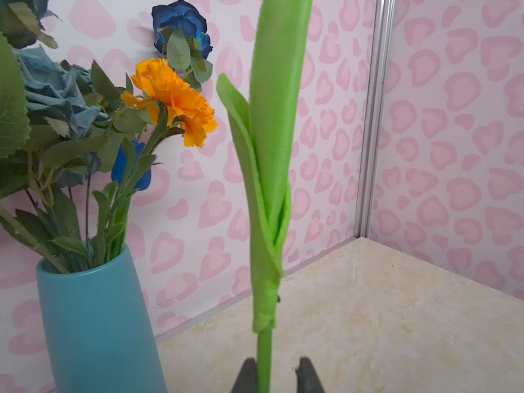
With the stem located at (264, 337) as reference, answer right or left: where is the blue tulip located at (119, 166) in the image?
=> left
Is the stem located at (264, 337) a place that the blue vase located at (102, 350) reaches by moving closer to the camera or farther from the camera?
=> closer
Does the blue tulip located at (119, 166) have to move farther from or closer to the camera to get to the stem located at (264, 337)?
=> closer
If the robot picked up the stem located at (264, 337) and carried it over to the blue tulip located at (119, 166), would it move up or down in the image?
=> up
